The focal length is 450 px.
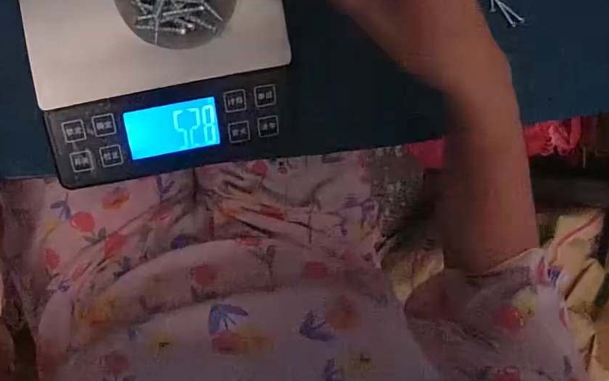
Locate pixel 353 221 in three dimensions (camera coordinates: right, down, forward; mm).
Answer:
(45, 29, 408)

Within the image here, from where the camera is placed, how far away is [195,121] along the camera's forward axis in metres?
0.282

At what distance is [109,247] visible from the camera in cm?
35.2

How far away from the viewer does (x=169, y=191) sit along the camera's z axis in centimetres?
40.4

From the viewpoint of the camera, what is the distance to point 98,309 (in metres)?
0.325

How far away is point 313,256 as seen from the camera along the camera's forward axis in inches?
14.85

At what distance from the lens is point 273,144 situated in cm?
30.7

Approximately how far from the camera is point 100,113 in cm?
25.5

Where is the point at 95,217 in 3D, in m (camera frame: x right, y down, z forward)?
(-0.173, 0.027, 0.348)

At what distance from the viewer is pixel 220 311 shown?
30.4 cm

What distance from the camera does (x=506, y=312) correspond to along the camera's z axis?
282 millimetres
